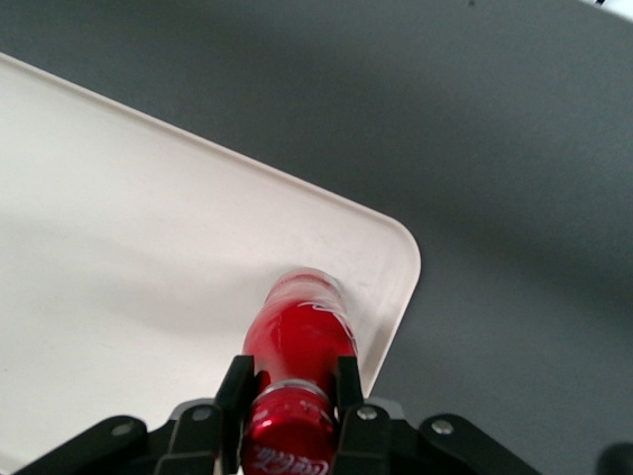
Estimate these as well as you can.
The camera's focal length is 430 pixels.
deeper object, the coke bottle at (x=294, y=332) vs the cream-white tray at (x=121, y=253)	The cream-white tray.
camera depth of the surface at (x=395, y=354)	0.312 m.
Euclidean distance the surface at (x=257, y=293) to the cream-white tray at (x=121, y=253)	0.100 m.
the surface at (x=168, y=270) range from camera	0.305 m.
range to the surface at (x=503, y=35)	0.309 m.
